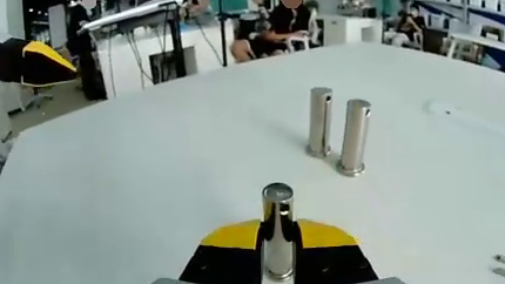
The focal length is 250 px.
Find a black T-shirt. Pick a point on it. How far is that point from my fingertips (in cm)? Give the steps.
Where the fingertips would meet: at (273, 224), depth: about 12.5 cm
Black T-shirt: at (285, 20), depth: about 234.5 cm
Ahead = object depth - fingertip depth = 234.5 - 12.5 = 222.0 cm
Right of the fingertips: about 19.4 cm
Down from the fingertips: about -95.4 cm
Total distance = sqrt(ahead^2 + right^2 + down^2) = sqrt(222.0^2 + 19.4^2 + (-95.4)^2) = 242.4 cm
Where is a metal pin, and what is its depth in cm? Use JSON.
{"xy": [318, 147], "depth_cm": 22.9}
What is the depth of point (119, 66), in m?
1.615
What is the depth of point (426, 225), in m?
0.137
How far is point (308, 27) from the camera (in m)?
2.336
